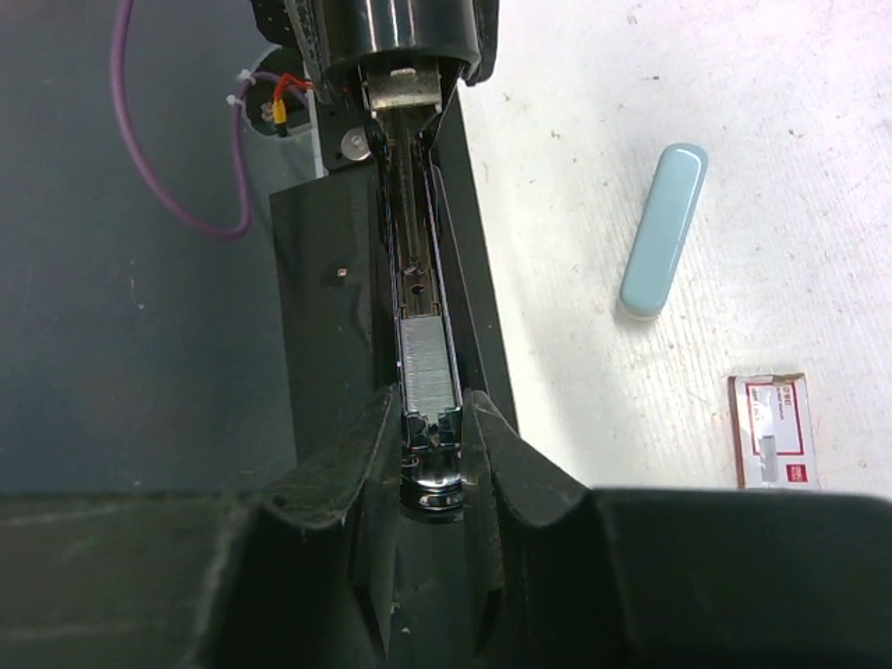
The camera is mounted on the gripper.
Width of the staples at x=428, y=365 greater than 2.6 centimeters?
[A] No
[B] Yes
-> A
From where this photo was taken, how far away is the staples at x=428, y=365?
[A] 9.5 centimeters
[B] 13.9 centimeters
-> B
